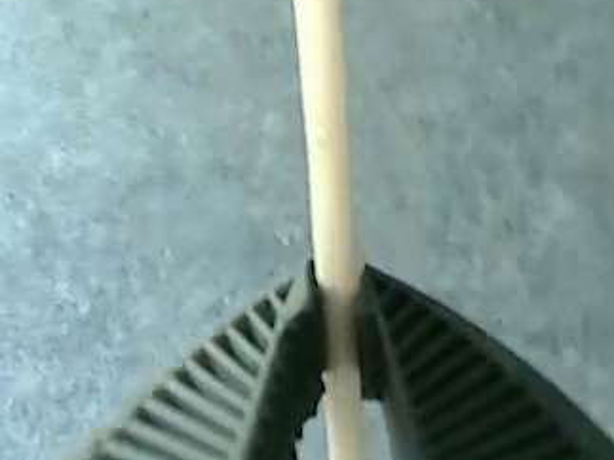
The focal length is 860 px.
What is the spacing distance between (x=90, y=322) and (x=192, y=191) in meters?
0.052

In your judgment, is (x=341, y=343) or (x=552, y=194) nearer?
(x=341, y=343)

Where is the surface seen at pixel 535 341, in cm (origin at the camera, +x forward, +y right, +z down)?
(23.5, 6.3, 3.1)

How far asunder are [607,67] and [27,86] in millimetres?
203

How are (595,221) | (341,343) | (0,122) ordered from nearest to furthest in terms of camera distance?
1. (341,343)
2. (595,221)
3. (0,122)

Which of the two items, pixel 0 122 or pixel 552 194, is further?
pixel 0 122

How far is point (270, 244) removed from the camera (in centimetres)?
27.1

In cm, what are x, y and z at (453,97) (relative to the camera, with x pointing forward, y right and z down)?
(25.5, 4.4, -4.0)

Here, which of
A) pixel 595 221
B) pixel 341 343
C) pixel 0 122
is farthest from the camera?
pixel 0 122

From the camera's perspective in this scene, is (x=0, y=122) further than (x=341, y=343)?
Yes

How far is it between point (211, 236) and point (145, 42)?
0.269 ft

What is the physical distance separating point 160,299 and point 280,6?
0.347ft

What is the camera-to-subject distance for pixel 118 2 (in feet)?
1.054

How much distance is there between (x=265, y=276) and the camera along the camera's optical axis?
26.7 centimetres

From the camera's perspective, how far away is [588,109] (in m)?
0.235

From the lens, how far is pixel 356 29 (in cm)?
27.6

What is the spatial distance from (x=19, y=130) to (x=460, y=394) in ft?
0.811

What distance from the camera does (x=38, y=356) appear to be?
0.951ft

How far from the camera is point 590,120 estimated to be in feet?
0.770

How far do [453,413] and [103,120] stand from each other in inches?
9.15

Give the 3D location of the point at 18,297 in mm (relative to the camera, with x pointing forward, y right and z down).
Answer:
(296, -94, 21)

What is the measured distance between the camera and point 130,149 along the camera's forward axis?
0.298 m

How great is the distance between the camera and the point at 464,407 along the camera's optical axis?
9.8 centimetres
